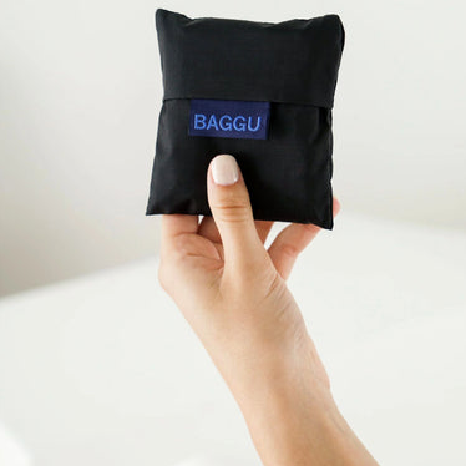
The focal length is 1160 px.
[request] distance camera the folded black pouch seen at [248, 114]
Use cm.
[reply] 74.2 cm
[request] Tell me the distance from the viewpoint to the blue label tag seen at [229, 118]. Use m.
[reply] 0.745 m
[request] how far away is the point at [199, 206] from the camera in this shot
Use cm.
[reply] 76.9 cm
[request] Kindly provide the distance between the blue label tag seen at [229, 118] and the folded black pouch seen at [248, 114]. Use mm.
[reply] 13 mm
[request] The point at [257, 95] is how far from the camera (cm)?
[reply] 74.1 cm
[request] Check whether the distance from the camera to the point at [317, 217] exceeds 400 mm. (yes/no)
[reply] yes
